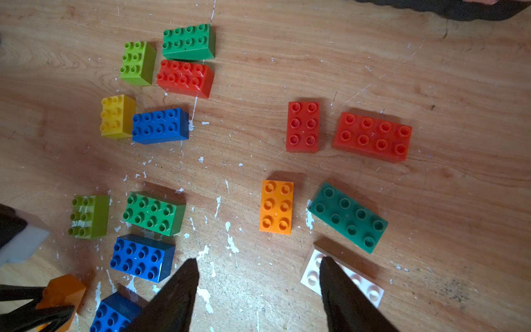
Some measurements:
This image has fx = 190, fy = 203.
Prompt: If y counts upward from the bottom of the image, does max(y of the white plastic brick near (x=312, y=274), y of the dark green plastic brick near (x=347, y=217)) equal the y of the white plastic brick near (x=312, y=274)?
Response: no

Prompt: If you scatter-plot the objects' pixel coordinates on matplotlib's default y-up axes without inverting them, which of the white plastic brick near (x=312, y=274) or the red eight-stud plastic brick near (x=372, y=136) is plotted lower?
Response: the red eight-stud plastic brick

